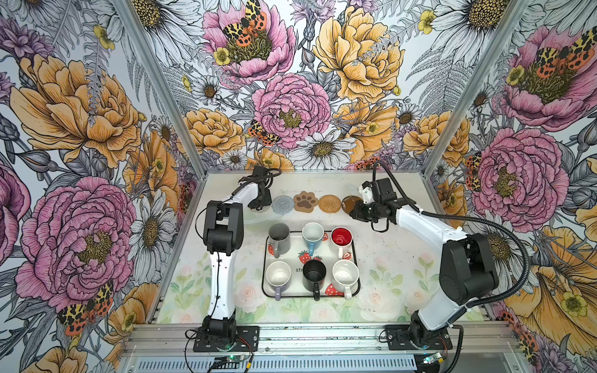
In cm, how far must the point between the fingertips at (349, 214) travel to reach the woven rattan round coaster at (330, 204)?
19.2
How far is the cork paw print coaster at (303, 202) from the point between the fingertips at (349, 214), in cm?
26.6
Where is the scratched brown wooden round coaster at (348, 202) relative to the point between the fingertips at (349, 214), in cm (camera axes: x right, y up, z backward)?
3.0, 3.8, -18.9
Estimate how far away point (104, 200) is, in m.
0.663
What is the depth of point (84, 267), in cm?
60.5
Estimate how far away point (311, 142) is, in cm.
115.6
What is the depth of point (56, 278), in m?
0.539
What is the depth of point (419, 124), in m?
1.080
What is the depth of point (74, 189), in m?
0.579
